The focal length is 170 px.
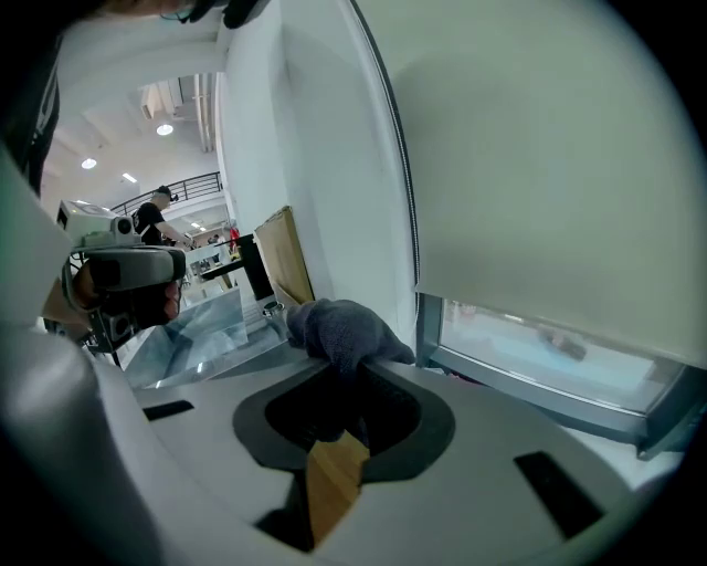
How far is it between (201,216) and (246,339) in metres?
7.815

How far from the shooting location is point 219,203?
16.984 ft

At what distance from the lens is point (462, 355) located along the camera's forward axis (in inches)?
20.52

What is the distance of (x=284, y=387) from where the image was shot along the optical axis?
6.4 cm

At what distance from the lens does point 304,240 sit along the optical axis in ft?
0.981

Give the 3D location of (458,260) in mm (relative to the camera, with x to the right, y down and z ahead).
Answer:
(212, -38, 296)

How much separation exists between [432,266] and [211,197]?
26.270 ft

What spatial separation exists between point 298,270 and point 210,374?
0.243 m

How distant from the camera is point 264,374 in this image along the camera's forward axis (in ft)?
0.239

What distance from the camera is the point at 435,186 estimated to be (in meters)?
0.279

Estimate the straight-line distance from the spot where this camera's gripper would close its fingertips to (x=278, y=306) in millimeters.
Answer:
277

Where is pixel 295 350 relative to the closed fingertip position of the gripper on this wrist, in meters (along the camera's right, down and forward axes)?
(-0.083, 0.062, 0.141)

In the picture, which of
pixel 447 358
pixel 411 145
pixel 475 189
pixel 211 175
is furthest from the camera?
pixel 211 175

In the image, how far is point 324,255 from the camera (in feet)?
0.867

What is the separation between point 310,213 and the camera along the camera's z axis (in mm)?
249

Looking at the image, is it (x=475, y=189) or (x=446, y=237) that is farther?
(x=446, y=237)

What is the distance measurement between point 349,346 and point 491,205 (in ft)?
1.004

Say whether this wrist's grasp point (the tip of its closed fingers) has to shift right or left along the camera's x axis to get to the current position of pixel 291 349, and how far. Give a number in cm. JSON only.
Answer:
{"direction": "left", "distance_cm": 8.8}

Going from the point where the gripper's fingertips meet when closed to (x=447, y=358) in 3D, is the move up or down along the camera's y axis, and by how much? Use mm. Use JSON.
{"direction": "down", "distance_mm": 238}

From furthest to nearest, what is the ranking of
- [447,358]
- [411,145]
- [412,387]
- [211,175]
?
[211,175], [447,358], [411,145], [412,387]

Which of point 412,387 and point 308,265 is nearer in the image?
point 412,387

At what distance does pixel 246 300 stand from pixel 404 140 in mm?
568

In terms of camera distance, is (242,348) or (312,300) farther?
(312,300)

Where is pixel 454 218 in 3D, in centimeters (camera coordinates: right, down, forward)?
(19.4, -11.5, 27.5)

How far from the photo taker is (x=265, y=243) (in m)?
0.573

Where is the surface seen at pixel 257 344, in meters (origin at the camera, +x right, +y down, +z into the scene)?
(-0.150, 0.104, 0.238)

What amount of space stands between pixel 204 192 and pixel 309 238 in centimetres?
794.0
